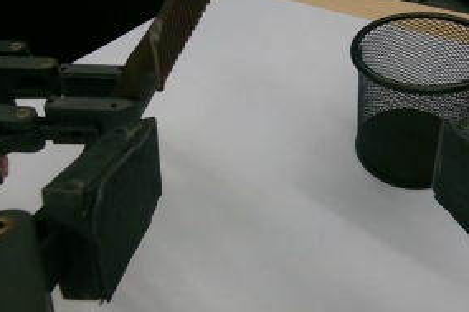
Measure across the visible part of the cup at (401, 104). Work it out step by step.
Actual size ≈ 12.5 cm
Opposite edges: (368, 171), (446, 16)
Apparent size = √((446 − 368)² + (171 − 16)²) = 174 px
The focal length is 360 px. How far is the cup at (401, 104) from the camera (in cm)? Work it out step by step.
Depth = focal length × actual size ÷ apparent size = 360 × 12.5 ÷ 174 = 25.9 cm
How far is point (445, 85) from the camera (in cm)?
19.7
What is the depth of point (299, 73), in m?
0.389
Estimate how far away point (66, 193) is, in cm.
6.0
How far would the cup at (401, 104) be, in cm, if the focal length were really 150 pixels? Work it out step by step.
Depth = focal length × actual size ÷ apparent size = 150 × 12.5 ÷ 174 = 10.8 cm
